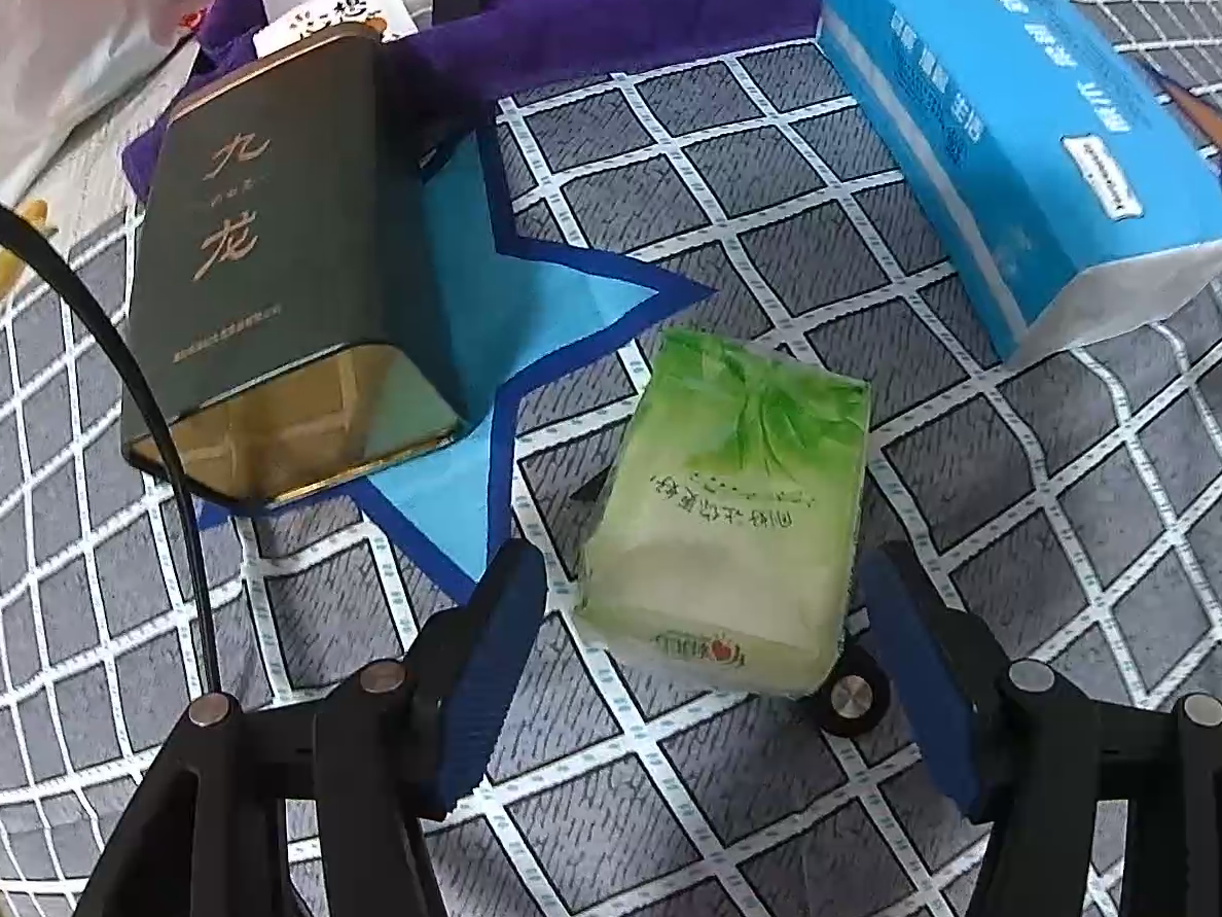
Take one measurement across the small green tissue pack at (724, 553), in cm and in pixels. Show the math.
Actual size ≈ 7.6 cm
Opposite edges: (682, 679), (791, 359)
Apparent size = √((791 - 682)² + (679 - 359)²) = 338 px
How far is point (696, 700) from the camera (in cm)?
13.6
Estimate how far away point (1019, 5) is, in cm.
16.4
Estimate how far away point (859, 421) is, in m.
0.142
